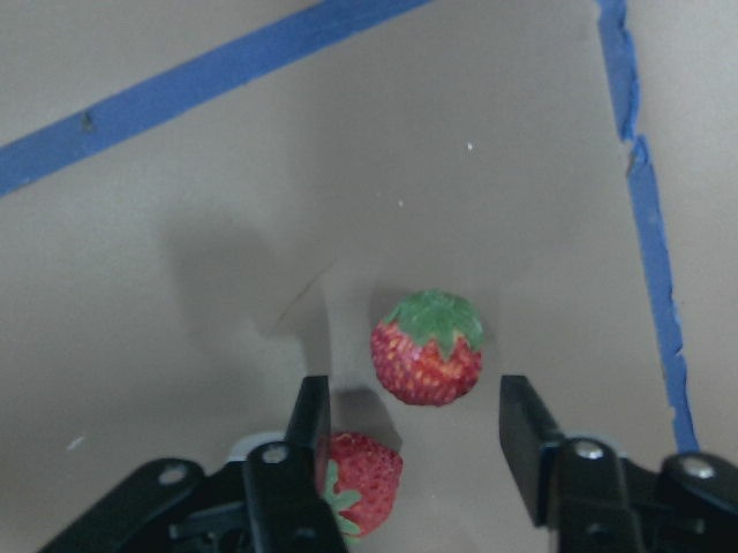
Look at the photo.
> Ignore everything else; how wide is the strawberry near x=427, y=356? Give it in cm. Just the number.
2.9
